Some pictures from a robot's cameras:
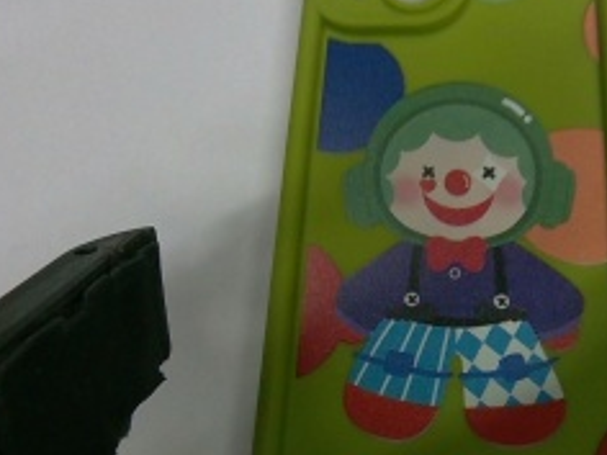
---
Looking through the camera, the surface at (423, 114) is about 123 millimetres away.
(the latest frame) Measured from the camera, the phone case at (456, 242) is 113 millimetres away.
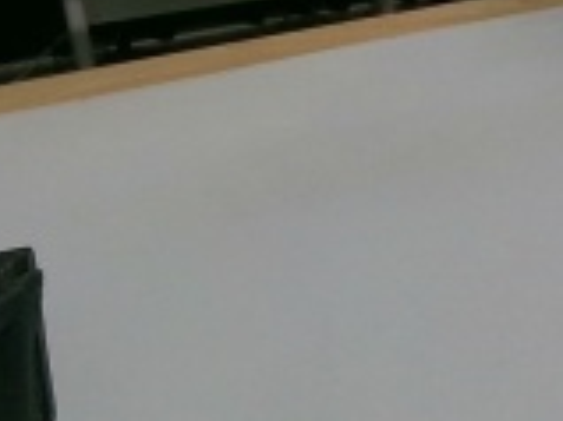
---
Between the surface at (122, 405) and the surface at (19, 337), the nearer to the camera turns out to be the surface at (19, 337).
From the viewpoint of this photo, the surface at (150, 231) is 324 millimetres away.
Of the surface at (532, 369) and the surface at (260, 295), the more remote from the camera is the surface at (260, 295).
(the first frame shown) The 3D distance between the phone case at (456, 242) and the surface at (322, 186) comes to 32 millimetres.
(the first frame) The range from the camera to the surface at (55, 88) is 165 millimetres.
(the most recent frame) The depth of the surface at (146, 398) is 241 millimetres.
